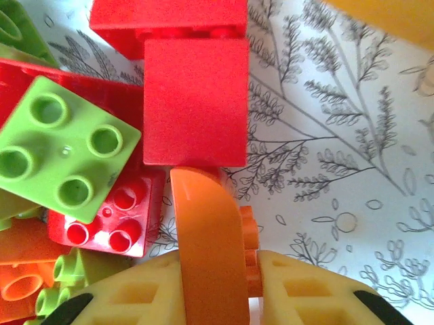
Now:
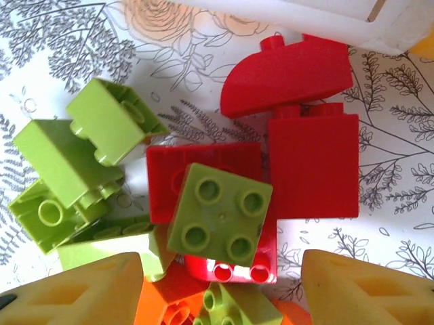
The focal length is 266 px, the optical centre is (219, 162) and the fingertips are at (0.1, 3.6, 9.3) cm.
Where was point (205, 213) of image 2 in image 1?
[36, 139]
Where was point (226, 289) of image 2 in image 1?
[81, 256]
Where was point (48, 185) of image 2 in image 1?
out of view
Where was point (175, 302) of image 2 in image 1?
[12, 264]
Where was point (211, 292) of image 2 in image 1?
[63, 258]
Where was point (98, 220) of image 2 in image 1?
out of view
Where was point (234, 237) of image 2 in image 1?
[69, 178]
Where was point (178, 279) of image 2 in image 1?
[28, 237]
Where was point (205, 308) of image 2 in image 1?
[53, 277]
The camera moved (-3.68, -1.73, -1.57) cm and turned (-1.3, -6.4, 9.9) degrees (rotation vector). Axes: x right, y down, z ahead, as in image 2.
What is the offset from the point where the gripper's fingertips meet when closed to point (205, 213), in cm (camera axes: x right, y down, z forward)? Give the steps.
Same point in image 1: (36, 139)
Lens distortion: small
Corrected for the turn = (36, 139) rotated by (1.3, 6.4, -9.9) degrees = (75, 162)
Parallax in x = 75 - 205 = -130 px
Pixels from centre = 75 - 219 = -144 px
Depth = (focal length * move right - pixels from centre * move ahead) / parallax = (266 * (-3.68) - (-144) * (-1.57)) / (-130) = (-978.88 - 226.08) / (-130) = -1204.96 / (-130) = 9.3 cm
Right of the camera = (x - centre x) * depth / focal length = (205 - 219) * 9.3 / 266 = -0.5 cm
Down from the camera = (y - centre y) * depth / focal length = (213 - 162) * 9.3 / 266 = 1.8 cm
Offset = (right, down, depth) - fingertips = (-0.5, 1.8, 9.3) - (0.1, 3.6, 9.3) = (-0.6, -1.8, 0.0) cm
Between the fingers? maybe
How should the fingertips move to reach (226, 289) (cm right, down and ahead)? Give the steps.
Same point in image 1: (81, 256)
Lens distortion: small
Corrected for the turn = (81, 256) rotated by (1.3, 6.4, -9.9) degrees = (134, 264)
Parallax in x = 134 - 226 = -92 px
Pixels from centre = 134 - 219 = -85 px
Depth = (focal length * move right - pixels from centre * move ahead) / parallax = (266 * (-3.68) - (-85) * (-1.57)) / (-92) = (-978.88 - 133.45) / (-92) = -1112.33 / (-92) = 12.1 cm
Right of the camera = (x - centre x) * depth / focal length = (226 - 219) * 12.1 / 266 = 0.3 cm
Down from the camera = (y - centre y) * depth / focal length = (289 - 162) * 12.1 / 266 = 5.8 cm
Offset = (right, down, depth) - fingertips = (0.3, 5.8, 12.1) - (0.1, 3.6, 9.3) = (0.2, 2.2, 2.8) cm
Between the fingers? no
